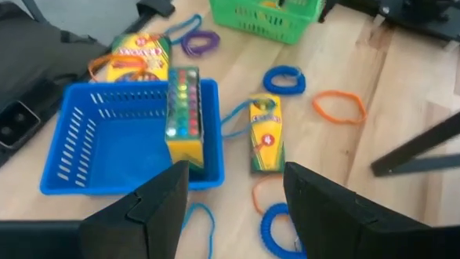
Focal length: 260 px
> What is the forward (approach-axis) distance from the jaw tips to the blue tray at (108, 153)? (Unit: millimeters) Reply in plain English.
158 mm in the pointing direction.
> how far do I still have to push forward to be even with the green tray at (240, 12)
(Unit: millimeters) Reply in plain English.
Approx. 289 mm.
> How far should the hand move laterally to line up with the blue tray at (108, 153)? (Unit: millimeters) Reply in plain English.
Looks like 132 mm left.
> Up or down, and how much, to bring the fingers in line with the green tray at (240, 12) in the wrist camera picture? (Unit: millimeters) Reply in plain English.
Approximately 80 mm up.
